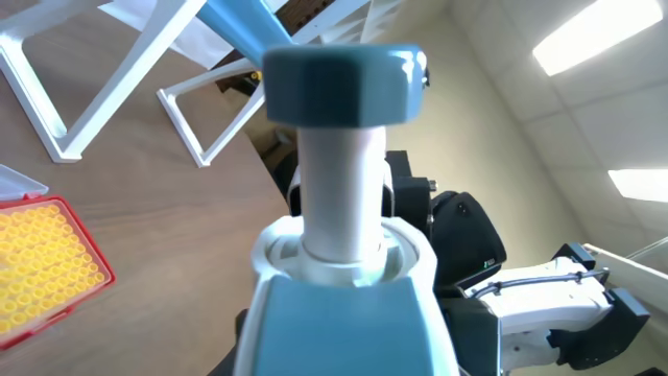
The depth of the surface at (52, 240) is 9.7 inches.
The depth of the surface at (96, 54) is 20.7 inches.
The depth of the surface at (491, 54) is 117.6 inches.
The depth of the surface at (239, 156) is 34.1 inches.
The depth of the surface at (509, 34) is 105.5 inches.
